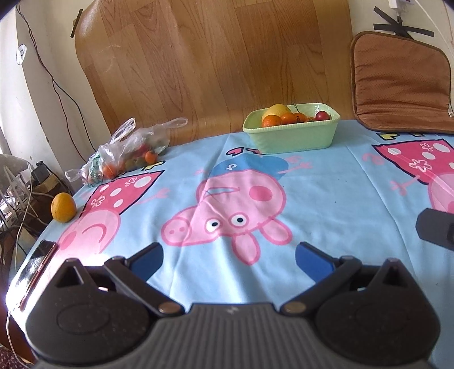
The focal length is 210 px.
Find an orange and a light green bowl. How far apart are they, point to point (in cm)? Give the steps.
Orange: pixel (270, 121), depth ≈ 34.7 cm
Light green bowl: pixel (311, 135), depth ≈ 32.0 cm
Gap in the image plane ≈ 7.1 cm
Depth gap = 34.7 − 32.0 = 2.7 cm
Straight-line distance = √(gap in the image plane² + depth gap²) = √(7.1² + 2.7²) = 7.6 cm
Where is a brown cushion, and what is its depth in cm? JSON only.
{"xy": [399, 104], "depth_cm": 39.8}
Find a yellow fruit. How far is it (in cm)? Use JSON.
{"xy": [63, 209], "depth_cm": 34.1}
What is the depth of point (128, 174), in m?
0.46
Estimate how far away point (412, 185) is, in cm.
20.3
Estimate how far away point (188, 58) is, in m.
0.45
